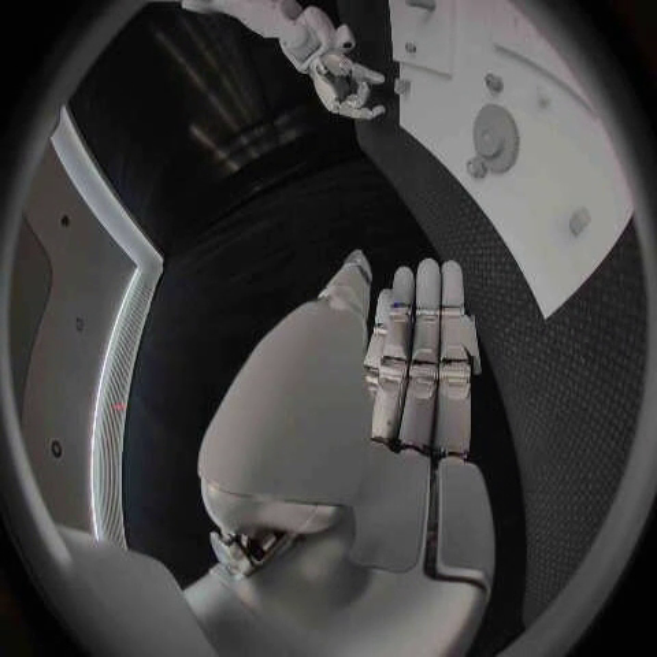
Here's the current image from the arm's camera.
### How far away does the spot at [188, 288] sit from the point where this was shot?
~42.0 inches.

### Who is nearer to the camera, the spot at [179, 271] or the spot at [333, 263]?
The spot at [333, 263].

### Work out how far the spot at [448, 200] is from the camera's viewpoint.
~9.4 inches.

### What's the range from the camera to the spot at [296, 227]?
~40.5 inches.

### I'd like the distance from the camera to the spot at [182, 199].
~46.5 inches.

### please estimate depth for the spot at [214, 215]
~54.6 inches.

